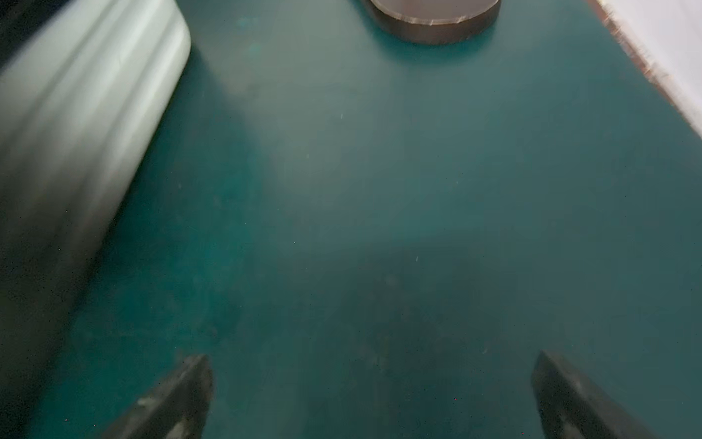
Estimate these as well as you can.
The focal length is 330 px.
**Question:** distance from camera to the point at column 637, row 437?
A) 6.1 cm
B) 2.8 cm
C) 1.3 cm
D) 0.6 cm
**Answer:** A) 6.1 cm

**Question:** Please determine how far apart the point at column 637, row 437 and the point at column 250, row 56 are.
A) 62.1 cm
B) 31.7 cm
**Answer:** B) 31.7 cm

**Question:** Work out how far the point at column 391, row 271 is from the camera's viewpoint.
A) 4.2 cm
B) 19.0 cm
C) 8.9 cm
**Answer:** B) 19.0 cm

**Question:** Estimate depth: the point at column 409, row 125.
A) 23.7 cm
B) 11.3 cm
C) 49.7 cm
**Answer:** A) 23.7 cm

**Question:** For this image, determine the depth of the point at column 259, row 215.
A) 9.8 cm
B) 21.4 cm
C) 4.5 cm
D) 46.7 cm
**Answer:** B) 21.4 cm

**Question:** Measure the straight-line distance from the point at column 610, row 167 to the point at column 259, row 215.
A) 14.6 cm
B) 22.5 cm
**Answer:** B) 22.5 cm

